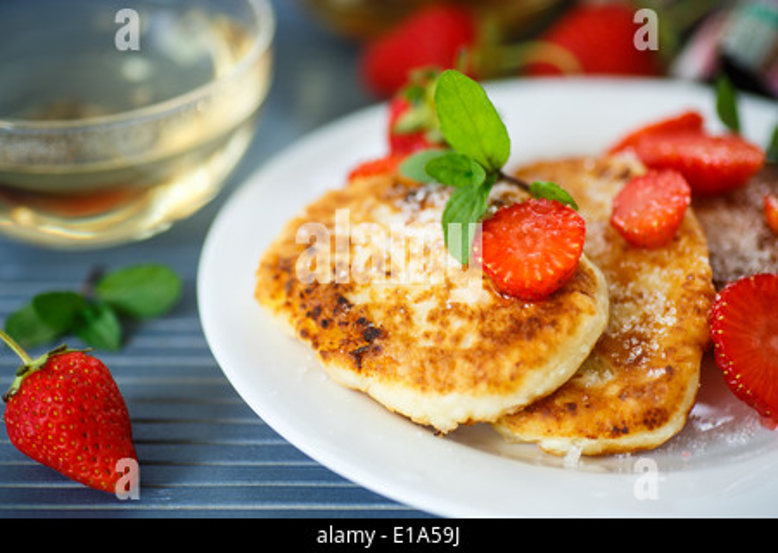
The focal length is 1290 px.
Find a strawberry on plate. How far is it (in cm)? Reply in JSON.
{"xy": [694, 152], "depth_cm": 35.7}
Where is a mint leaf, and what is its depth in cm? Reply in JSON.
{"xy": [471, 121], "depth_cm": 31.1}
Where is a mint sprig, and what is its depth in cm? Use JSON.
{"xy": [469, 159], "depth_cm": 31.7}
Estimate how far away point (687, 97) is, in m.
0.432
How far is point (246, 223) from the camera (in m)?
0.376
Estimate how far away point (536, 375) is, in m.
0.300
